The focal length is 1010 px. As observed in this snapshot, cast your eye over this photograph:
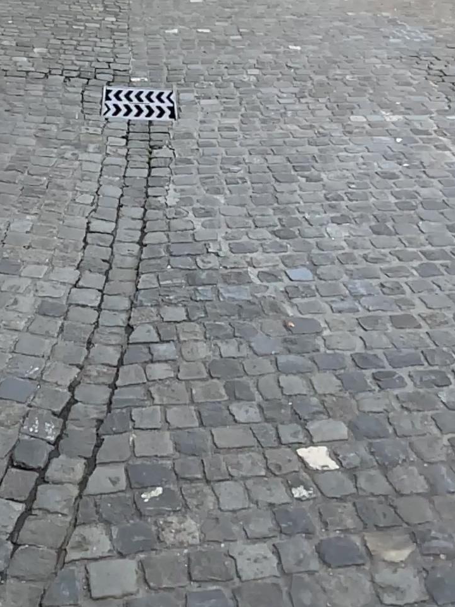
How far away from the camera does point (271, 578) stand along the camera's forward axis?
2175mm

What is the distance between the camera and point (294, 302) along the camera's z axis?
10.6ft

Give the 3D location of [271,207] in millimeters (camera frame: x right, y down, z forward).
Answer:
(166, -365, 3855)

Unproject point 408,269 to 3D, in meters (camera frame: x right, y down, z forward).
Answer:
(0.61, -0.12, 3.44)

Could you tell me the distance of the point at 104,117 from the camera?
4647mm

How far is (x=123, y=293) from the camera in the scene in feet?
10.6

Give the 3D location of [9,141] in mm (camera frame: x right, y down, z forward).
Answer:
(-938, -695, 4264)

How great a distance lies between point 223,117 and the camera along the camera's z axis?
4.73m

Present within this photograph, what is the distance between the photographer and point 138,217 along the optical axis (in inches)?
147

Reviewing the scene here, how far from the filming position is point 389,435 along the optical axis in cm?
262

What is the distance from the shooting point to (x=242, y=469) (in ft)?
8.16

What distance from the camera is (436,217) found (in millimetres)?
3820
